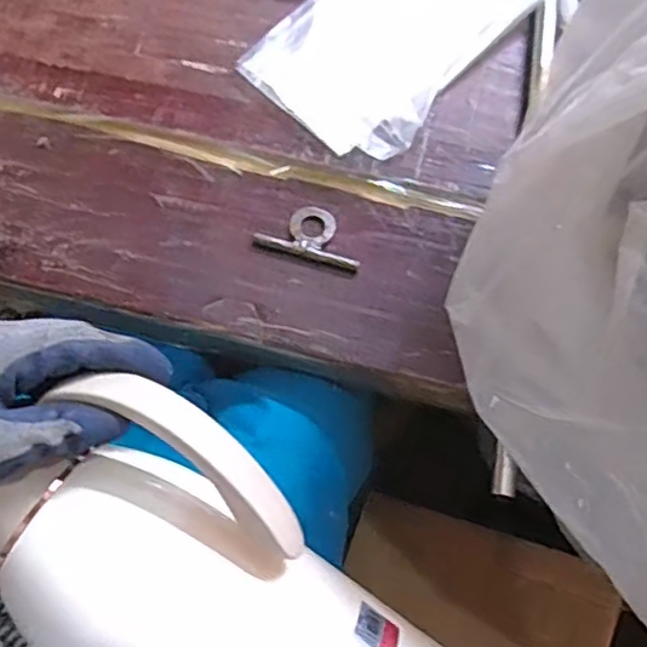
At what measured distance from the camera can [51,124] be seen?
49.1 cm

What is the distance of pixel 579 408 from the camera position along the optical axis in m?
0.31

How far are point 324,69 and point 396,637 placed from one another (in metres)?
0.38

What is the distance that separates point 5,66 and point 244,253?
0.742ft

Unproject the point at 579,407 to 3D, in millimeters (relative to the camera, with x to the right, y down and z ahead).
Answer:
(108, 36, 308)

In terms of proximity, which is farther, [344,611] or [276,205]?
[276,205]

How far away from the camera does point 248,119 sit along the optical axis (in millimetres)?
507

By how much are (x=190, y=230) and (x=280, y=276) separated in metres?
0.07

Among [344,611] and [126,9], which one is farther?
[126,9]

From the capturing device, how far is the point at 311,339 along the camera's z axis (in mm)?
467

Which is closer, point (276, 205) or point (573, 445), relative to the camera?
point (573, 445)

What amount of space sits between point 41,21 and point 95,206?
157 mm

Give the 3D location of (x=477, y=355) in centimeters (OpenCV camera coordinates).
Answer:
(7.0, 1.5, 33.4)

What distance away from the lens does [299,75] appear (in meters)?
0.52

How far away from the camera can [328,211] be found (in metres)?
0.49

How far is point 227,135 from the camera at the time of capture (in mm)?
501

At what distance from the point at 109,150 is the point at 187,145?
5.4 centimetres

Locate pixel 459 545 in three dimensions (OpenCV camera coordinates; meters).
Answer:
(0.124, 0.204, 0.649)

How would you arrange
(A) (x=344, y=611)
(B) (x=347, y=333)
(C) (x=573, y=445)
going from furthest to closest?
(B) (x=347, y=333) → (A) (x=344, y=611) → (C) (x=573, y=445)

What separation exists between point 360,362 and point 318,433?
0.251ft

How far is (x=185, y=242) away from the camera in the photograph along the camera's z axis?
477mm

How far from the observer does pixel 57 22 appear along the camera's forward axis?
0.52m

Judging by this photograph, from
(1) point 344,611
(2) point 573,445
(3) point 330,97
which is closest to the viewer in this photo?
(2) point 573,445
